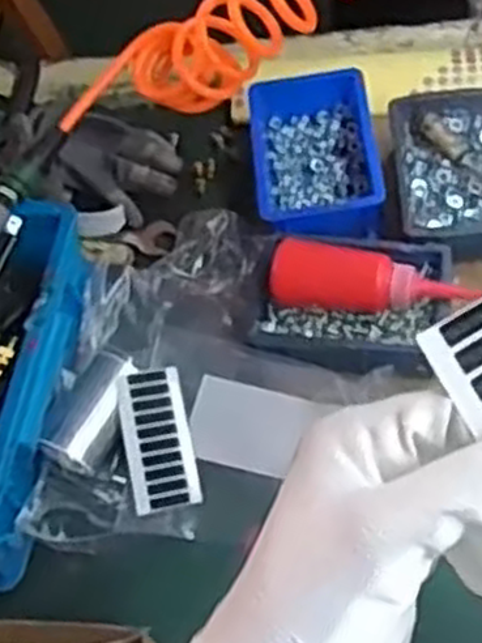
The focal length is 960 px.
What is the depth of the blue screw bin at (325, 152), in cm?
78.0
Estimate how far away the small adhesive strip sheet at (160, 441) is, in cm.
67.9
